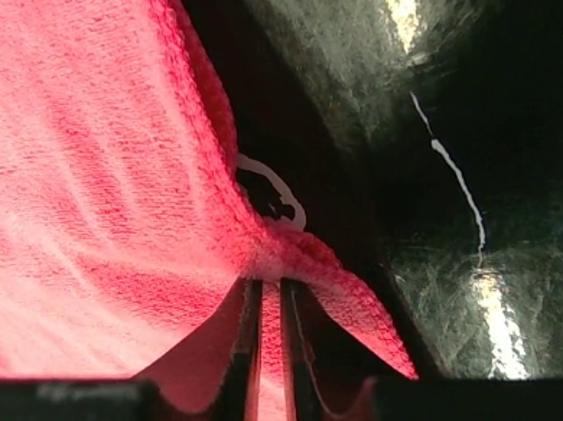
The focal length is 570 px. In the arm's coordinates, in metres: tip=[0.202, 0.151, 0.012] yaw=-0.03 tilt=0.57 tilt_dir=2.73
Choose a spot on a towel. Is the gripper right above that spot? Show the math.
Towel: at (22, 131)
Where the gripper would land: (270, 284)
Gap right in the image ≈ -0.077 m
Gap up in the image ≈ 0.028 m
Image right, in the arm's axes = (cos(yaw), sin(yaw)) = (cos(-0.03), sin(-0.03)) = (1.000, -0.030)
Image up, in the arm's axes = (-sin(yaw), cos(yaw)) = (0.030, 1.000)
Move = gap right × image right + gap up × image up = -0.077 × (1.000, -0.030) + 0.028 × (0.030, 1.000) = (-0.076, 0.030) m
Target = tip + move = (0.202, 0.151) + (-0.076, 0.030) = (0.126, 0.181) m
Length of the move = √((-0.076)² + 0.030²) = 0.082 m
Lined up (within 0.02 m)? 0.082 ≥ 0.02, so no
